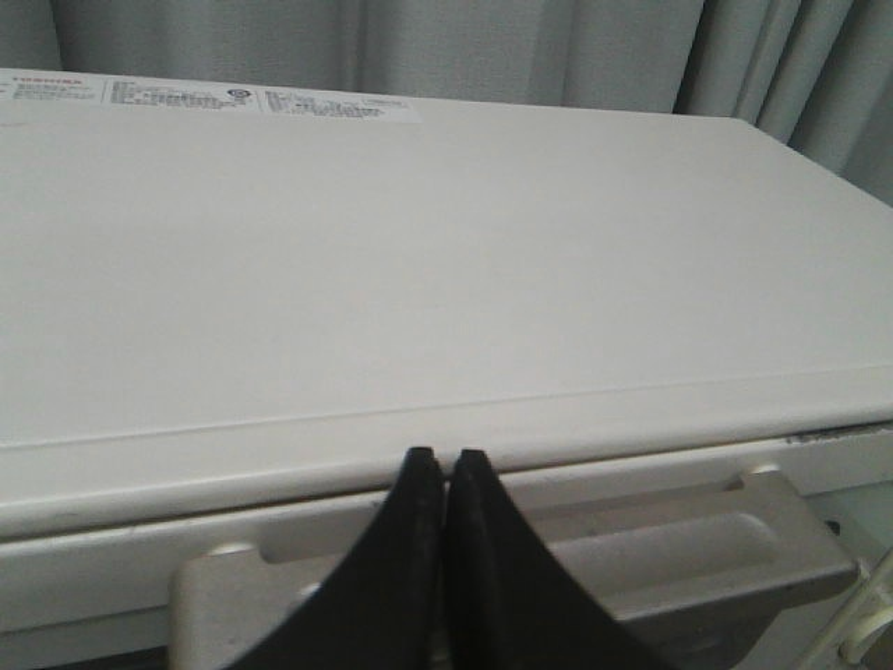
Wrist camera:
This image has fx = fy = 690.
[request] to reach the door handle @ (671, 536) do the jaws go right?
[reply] yes
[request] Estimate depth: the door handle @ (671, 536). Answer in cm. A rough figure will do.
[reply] 14
